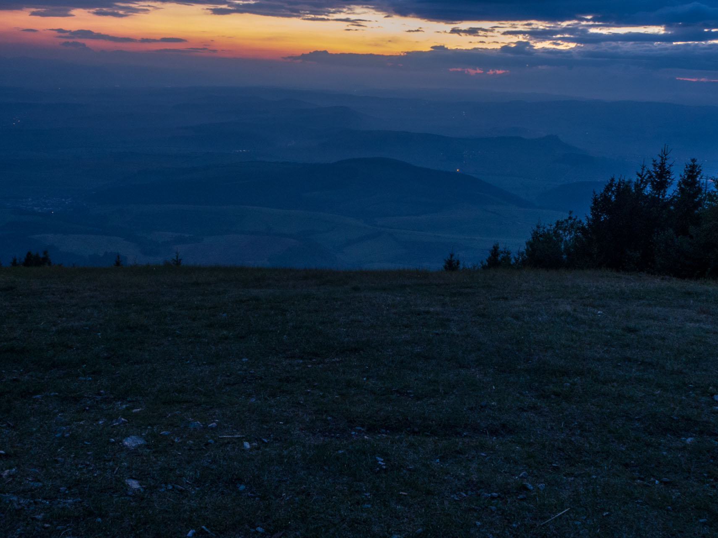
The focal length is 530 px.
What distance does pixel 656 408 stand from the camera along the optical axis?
773cm

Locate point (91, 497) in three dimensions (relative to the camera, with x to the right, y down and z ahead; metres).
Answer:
(-2.67, 2.27, 5.22)

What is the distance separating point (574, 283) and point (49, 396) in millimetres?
14918

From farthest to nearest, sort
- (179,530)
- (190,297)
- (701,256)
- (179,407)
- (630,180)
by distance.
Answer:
(630,180) → (701,256) → (190,297) → (179,407) → (179,530)

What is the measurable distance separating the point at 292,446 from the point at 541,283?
12795mm

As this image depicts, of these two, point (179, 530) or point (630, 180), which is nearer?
point (179, 530)

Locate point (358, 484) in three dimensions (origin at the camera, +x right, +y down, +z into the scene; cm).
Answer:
(-1, 233, 569)

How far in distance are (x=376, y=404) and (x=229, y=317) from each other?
5.98m

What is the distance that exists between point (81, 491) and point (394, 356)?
5866 mm

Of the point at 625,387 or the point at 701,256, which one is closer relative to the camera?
the point at 625,387

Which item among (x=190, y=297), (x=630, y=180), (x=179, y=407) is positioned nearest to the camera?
(x=179, y=407)

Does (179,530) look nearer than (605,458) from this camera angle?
Yes

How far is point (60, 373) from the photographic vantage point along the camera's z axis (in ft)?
29.3

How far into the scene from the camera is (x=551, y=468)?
6203mm

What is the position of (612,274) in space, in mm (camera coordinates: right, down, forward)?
(9282, 212, 19314)

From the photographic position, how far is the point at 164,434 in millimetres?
6705

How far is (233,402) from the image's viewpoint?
7.81 meters

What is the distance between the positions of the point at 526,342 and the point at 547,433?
388cm

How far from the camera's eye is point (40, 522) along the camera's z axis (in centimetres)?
480

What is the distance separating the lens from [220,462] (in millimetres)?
6022

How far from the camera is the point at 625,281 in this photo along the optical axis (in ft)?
58.2

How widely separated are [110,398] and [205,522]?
12.5 ft

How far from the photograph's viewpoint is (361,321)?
12.3 m
